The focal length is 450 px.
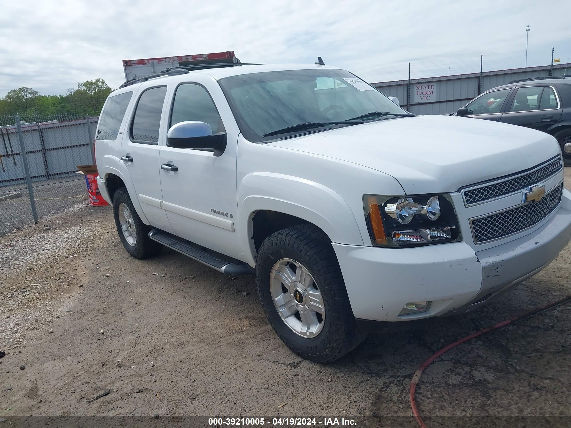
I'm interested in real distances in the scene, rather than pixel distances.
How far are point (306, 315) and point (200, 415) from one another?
851 millimetres

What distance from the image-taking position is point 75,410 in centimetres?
274

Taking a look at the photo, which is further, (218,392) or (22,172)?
(22,172)

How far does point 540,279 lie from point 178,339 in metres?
3.01

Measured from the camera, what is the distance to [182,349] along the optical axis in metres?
3.32

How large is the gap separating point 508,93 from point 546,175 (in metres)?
7.39

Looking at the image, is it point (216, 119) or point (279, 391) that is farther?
point (216, 119)

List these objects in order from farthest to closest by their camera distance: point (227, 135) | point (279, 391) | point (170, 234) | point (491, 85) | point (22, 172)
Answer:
point (491, 85) > point (22, 172) > point (170, 234) > point (227, 135) > point (279, 391)

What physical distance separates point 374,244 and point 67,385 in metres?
2.25

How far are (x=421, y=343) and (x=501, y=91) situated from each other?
7994mm

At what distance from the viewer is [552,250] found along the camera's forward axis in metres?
2.67

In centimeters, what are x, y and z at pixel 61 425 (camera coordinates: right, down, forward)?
(-130, 122, 262)

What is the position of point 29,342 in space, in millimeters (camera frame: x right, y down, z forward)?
(-2093, 1053, 3699)

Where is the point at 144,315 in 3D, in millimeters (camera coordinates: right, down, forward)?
(-1238, 895, 3980)

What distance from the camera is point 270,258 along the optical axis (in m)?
2.93

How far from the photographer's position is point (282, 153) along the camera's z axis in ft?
9.24

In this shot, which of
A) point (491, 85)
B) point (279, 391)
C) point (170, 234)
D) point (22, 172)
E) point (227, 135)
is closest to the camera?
point (279, 391)

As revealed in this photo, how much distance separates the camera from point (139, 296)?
4.44 metres

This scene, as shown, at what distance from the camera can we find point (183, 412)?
2.61 meters

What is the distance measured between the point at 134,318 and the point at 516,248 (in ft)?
10.0

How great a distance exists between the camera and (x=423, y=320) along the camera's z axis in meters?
2.48

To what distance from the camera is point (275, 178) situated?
2814 mm

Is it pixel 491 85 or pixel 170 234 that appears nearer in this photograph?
pixel 170 234
